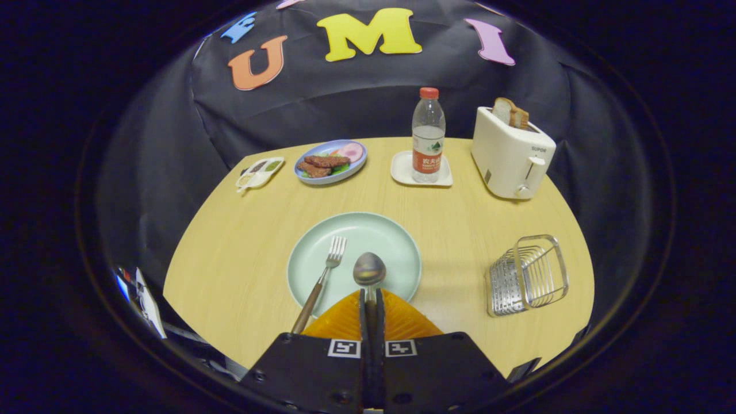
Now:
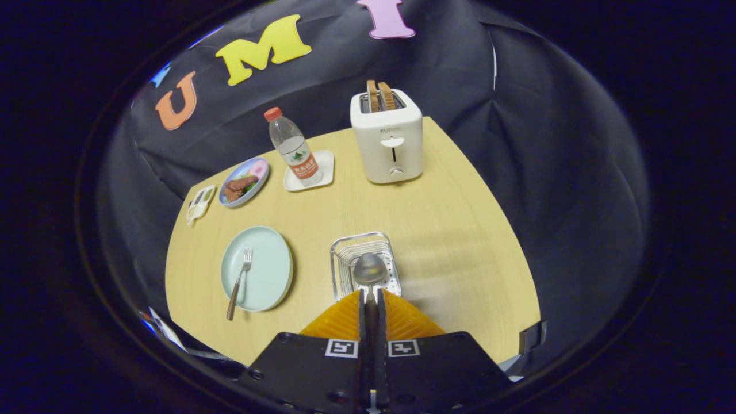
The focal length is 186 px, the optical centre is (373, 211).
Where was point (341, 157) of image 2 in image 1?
[456, 163]
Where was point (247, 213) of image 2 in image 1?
[335, 195]
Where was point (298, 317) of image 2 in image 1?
hidden
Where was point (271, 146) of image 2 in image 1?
[358, 135]
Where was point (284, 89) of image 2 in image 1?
[386, 81]
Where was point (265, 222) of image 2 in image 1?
[368, 209]
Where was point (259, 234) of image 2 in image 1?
[364, 222]
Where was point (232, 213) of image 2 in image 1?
[310, 190]
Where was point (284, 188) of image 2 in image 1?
[393, 178]
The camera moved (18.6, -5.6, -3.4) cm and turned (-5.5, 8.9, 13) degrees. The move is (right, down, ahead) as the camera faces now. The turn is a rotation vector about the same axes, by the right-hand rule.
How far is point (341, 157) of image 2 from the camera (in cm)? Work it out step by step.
Match in image 1: (456, 163)
Lens distortion: too large to triangulate
Depth by eye ≈ 47.4 cm
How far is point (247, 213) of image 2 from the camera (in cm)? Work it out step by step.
Match in image 1: (335, 195)
Lens distortion: too large to triangulate
Depth by eye ≈ 41.2 cm
